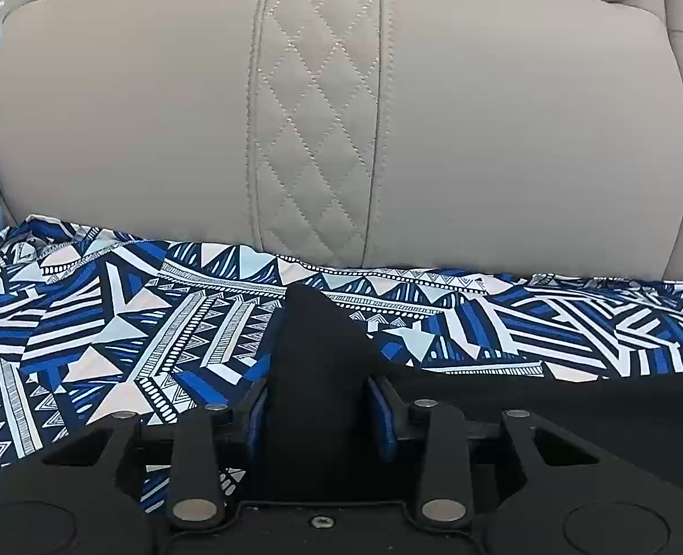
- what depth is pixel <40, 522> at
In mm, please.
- about 45 mm
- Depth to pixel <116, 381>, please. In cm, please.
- about 18.1 cm
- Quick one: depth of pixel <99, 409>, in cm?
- about 16.4 cm
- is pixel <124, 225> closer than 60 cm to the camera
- yes
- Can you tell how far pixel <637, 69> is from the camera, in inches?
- about 9.6 in
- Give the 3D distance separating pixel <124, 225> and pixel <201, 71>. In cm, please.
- about 13.7 cm
